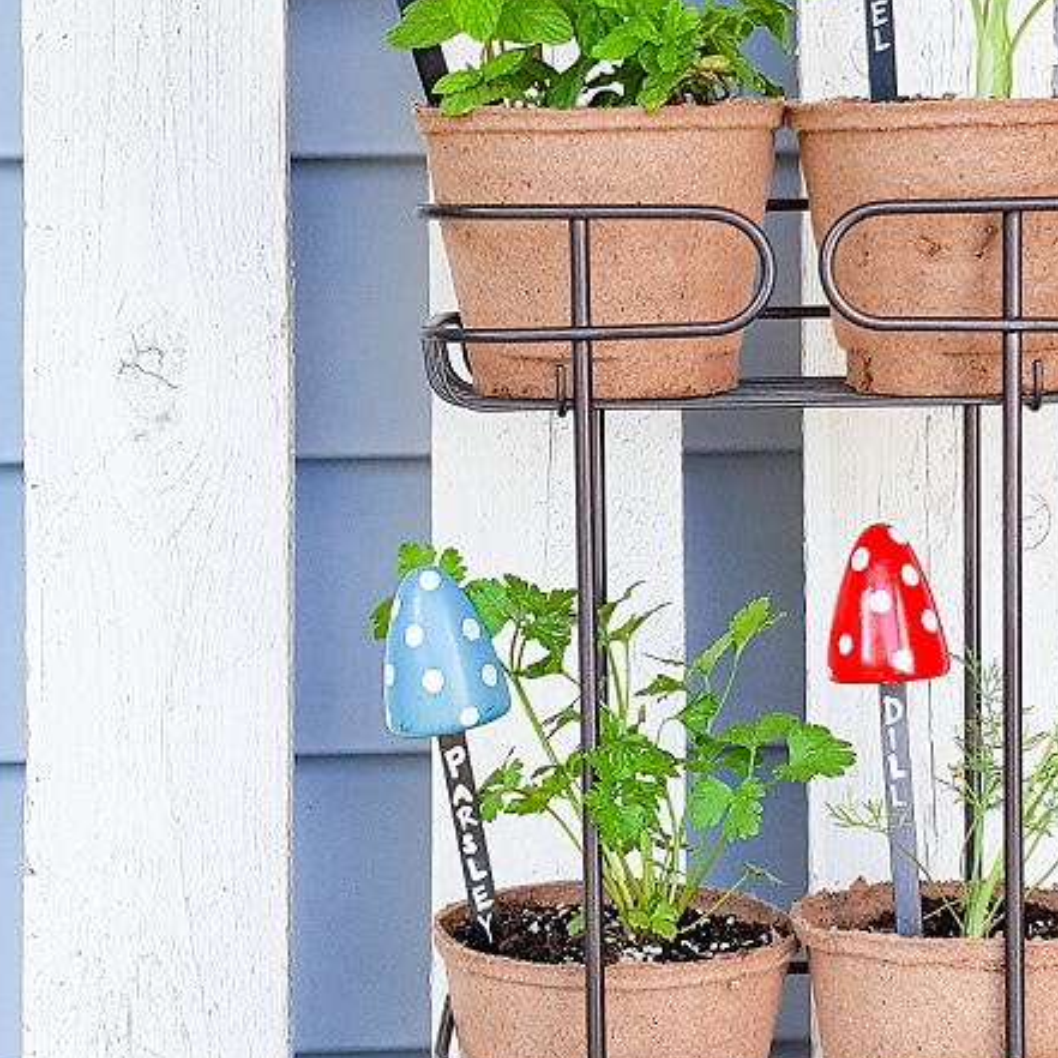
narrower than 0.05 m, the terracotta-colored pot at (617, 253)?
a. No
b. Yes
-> a.
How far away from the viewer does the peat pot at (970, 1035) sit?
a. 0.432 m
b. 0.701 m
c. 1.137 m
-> c.
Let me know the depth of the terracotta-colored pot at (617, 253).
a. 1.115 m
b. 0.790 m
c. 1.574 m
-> a.
